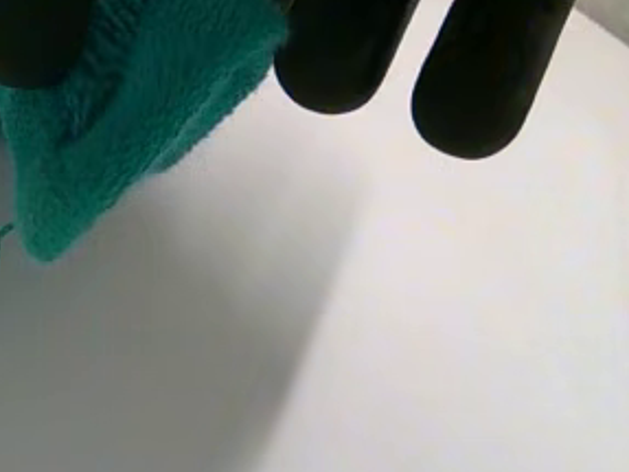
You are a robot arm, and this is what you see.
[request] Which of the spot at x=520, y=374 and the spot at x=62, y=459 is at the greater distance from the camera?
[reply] the spot at x=520, y=374
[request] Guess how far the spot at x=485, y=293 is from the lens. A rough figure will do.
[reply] roughly 29 centimeters
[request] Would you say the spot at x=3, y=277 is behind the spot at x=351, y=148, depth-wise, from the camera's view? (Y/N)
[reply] N
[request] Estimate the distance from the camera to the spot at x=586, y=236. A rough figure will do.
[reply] roughly 36 centimeters
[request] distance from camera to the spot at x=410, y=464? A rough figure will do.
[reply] roughly 22 centimeters
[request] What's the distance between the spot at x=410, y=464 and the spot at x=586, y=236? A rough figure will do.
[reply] roughly 17 centimeters
